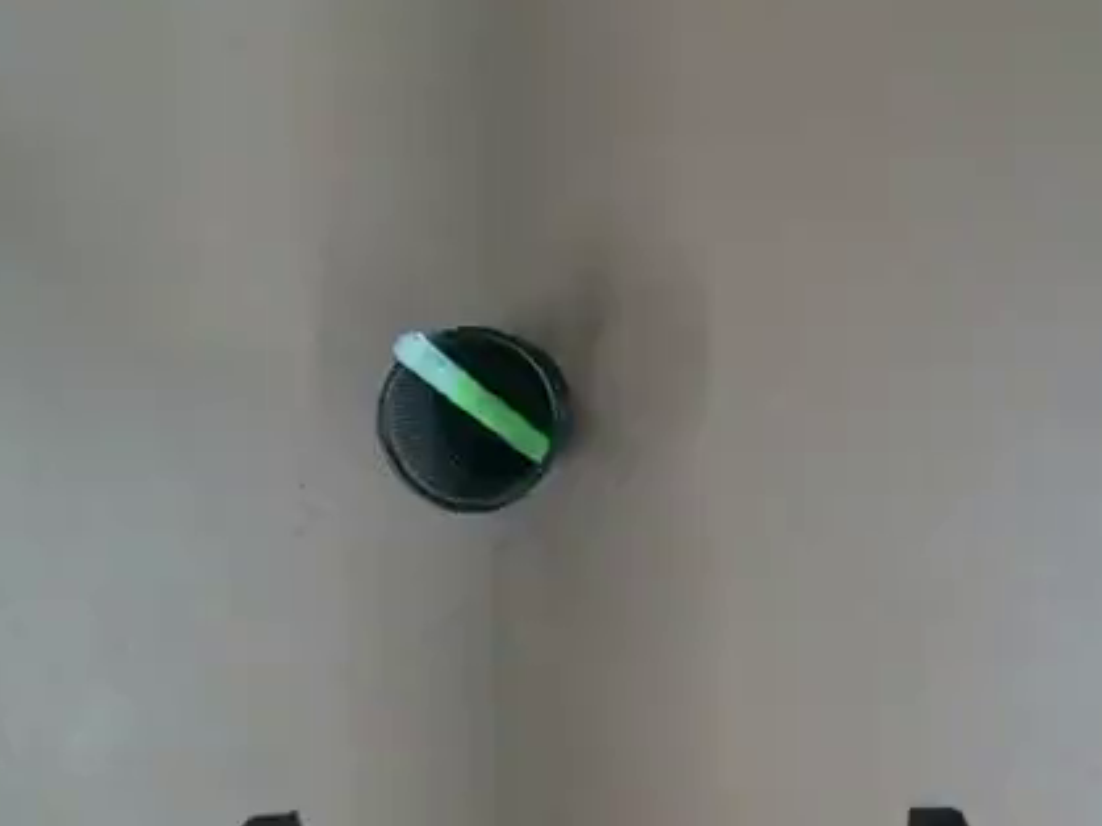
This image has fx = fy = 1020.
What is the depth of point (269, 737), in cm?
60.8
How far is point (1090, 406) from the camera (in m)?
0.572
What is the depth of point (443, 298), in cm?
58.2
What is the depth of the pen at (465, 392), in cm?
50.4
